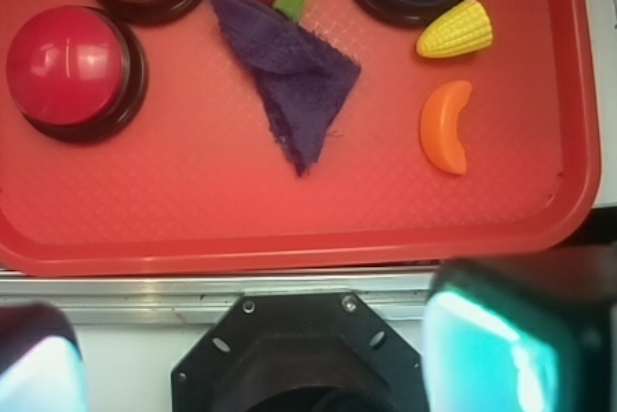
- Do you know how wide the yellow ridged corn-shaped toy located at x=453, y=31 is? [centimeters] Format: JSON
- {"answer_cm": 2.6}
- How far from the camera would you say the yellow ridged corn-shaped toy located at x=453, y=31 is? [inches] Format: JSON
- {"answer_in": 10.7}
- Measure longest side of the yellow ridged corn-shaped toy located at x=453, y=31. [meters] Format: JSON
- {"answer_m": 0.046}
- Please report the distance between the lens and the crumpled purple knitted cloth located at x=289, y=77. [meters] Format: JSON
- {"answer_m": 0.273}
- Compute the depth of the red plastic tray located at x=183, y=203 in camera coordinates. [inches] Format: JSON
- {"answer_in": 11.4}
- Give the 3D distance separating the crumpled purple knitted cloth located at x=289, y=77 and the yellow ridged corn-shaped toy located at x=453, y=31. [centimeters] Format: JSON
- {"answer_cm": 10.4}
